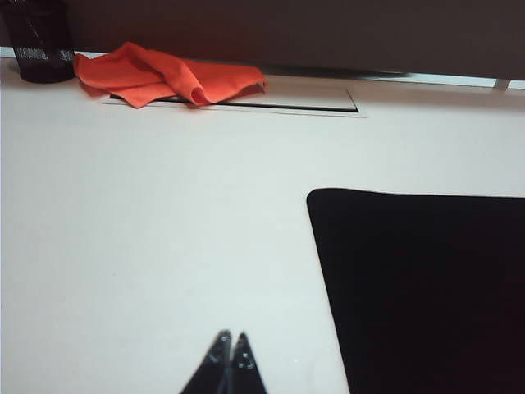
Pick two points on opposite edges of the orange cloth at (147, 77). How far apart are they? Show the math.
Physical size ≈ 25.0 cm
Edge pixels: (74, 63), (234, 95)
Apparent size = √((234 − 74)² + (95 − 63)²) = 163 px
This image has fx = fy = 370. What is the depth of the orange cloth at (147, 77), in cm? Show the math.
Depth = focal length × physical size / apparent size = 370 × 25.0 / 163 = 56.7 cm
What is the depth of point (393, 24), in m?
0.620
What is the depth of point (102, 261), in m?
0.310
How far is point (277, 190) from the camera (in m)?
0.407
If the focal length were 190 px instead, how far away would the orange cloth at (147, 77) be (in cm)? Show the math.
Depth = focal length × physical size / apparent size = 190 × 25.0 / 163 = 29.1 cm
